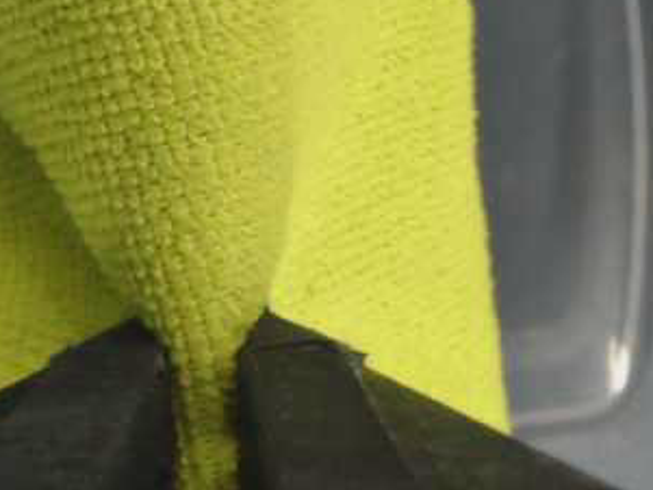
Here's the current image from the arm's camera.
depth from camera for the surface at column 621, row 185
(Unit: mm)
About 296mm
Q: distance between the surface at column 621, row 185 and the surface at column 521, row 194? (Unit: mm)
About 21mm
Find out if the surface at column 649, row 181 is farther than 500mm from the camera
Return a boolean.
False
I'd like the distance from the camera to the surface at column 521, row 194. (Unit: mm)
About 296mm
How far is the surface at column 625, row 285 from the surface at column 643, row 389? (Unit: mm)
About 23mm
